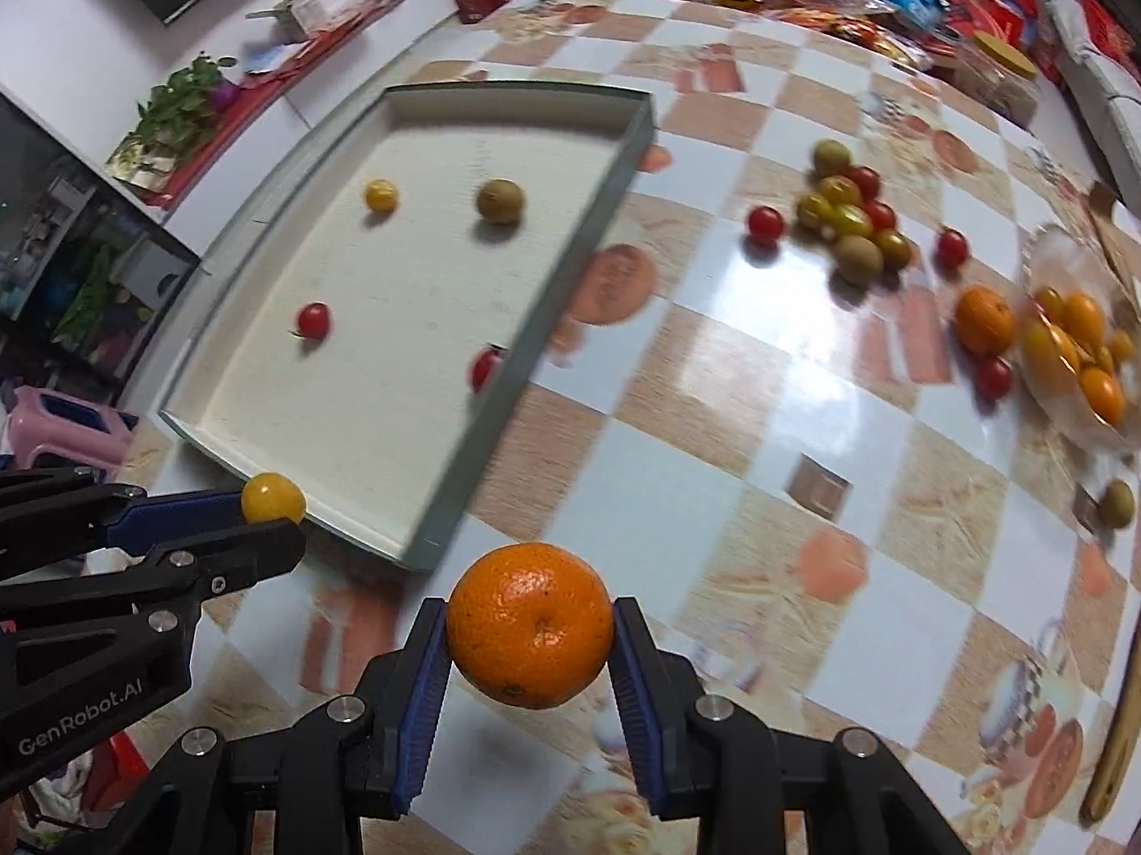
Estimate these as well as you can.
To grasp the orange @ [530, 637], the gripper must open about 37 mm.
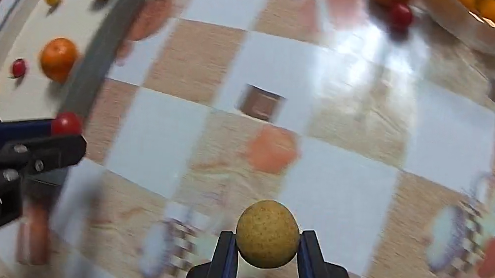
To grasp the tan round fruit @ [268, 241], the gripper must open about 24 mm.
